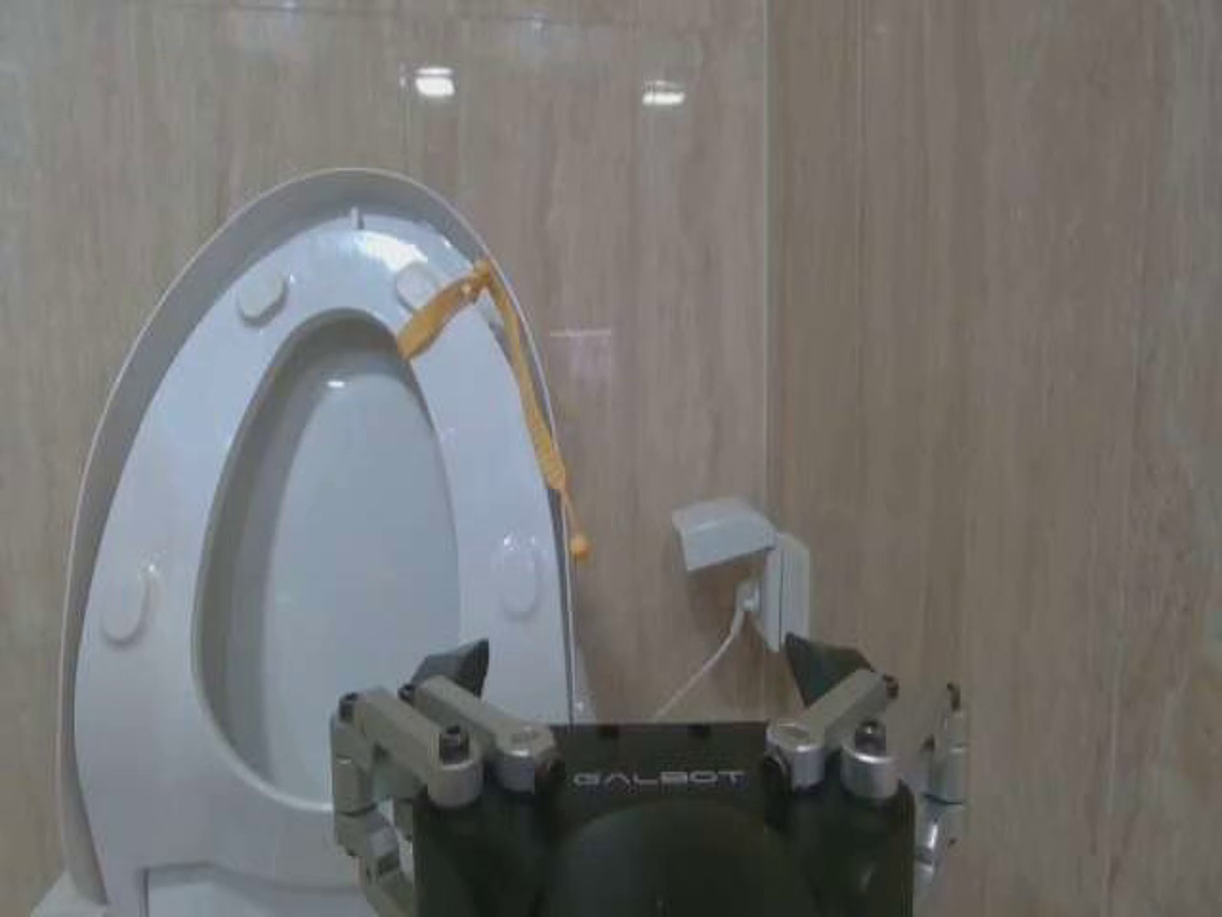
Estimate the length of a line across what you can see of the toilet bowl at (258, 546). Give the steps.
Physical size ~ 32.1 cm
Edge pixels: (74, 530), (567, 574)
Size in the image = sqrt((567 - 74)**2 + (574 - 530)**2) = 495 px
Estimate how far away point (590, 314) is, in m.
0.73
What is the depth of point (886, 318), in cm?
51.6
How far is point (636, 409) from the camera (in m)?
0.74
